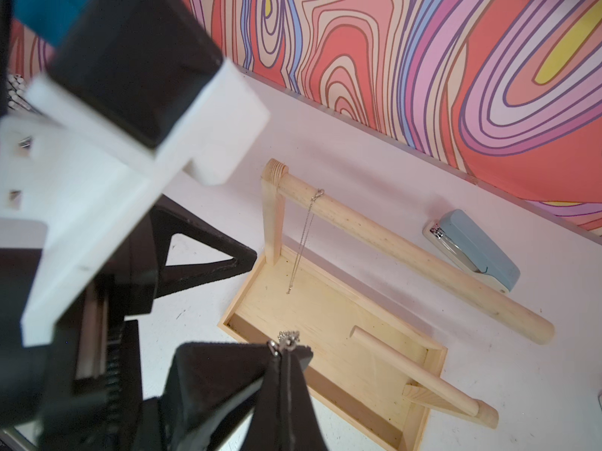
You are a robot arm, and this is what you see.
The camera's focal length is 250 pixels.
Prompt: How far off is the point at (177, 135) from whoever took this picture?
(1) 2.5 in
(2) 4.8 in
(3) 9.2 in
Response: 1

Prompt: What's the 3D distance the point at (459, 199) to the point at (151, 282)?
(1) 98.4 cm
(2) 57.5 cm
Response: 2

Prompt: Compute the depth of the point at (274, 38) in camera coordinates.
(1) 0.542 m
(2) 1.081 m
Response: 1

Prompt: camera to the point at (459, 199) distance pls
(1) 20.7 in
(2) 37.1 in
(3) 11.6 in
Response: 1

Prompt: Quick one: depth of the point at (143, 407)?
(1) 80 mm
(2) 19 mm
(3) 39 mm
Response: 1

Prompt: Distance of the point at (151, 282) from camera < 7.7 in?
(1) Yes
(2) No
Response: 1

